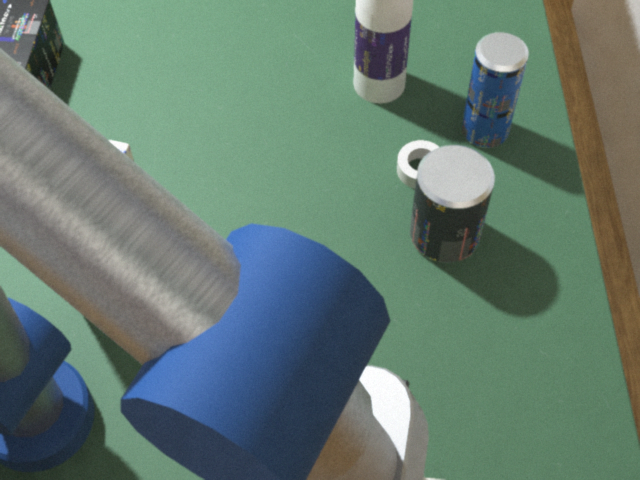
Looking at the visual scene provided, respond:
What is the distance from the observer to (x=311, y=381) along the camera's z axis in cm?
37.0

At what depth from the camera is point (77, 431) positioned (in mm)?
878

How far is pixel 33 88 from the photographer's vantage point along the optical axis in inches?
15.08

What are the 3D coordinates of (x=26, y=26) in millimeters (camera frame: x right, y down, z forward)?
(-328, -238, 1082)

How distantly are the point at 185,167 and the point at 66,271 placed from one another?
2.309ft

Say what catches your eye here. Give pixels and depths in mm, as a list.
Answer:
- can [450, 202]: 910 mm

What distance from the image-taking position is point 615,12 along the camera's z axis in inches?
71.24

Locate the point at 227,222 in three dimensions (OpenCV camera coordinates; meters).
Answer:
(-0.098, -0.019, 1.031)

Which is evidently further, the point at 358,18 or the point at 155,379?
the point at 358,18

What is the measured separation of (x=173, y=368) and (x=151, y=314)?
2.3 cm

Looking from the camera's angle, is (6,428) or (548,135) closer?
(6,428)

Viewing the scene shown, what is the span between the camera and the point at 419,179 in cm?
92.6

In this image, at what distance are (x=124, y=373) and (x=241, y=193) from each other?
0.771 ft

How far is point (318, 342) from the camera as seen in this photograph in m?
0.37

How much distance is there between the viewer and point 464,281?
0.99 metres

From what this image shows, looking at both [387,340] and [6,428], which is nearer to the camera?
[6,428]

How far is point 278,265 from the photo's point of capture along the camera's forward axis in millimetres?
383

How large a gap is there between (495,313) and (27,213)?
0.67 meters
